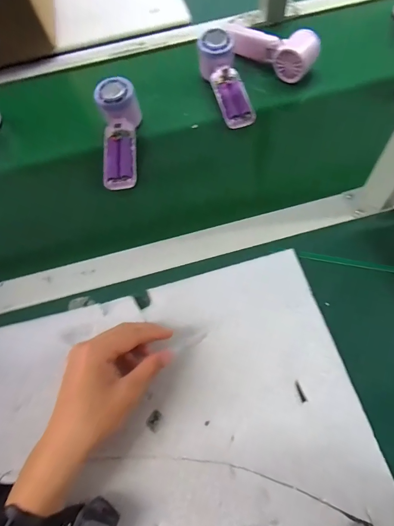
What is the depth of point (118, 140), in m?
0.444
